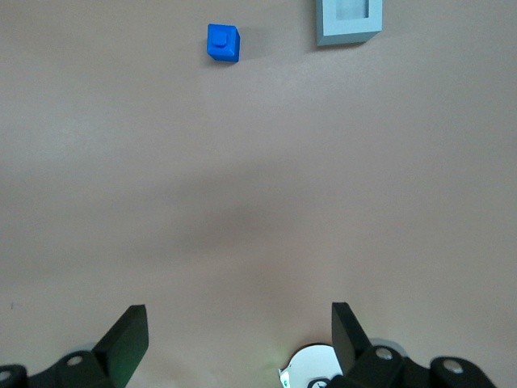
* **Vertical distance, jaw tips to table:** 0.51 meters.
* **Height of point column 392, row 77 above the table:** 0.00 meters.
